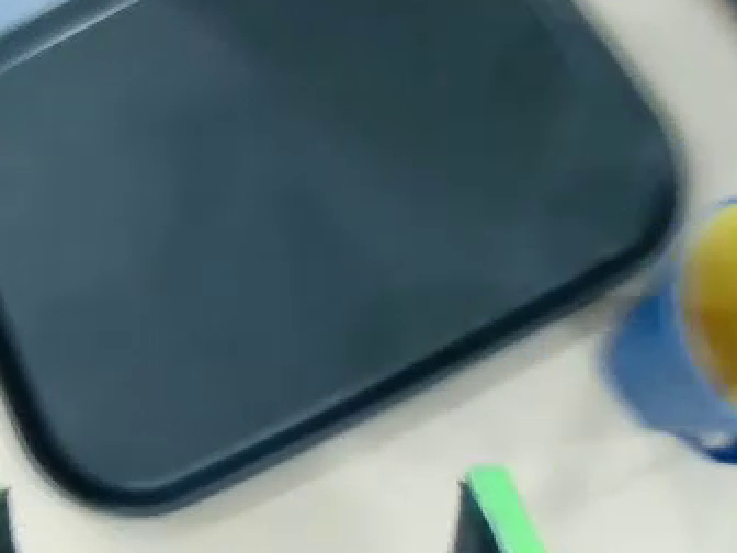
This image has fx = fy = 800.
In this picture, how far from the camera is the spot at pixel <635, 402>? Roughly is fine.
0.32m
Distance of the spot at pixel <615, 117> from the lens? Roughly is fine.
0.38m
distance camera the spot at pixel <123, 141>
Roughly is fine.
0.38m
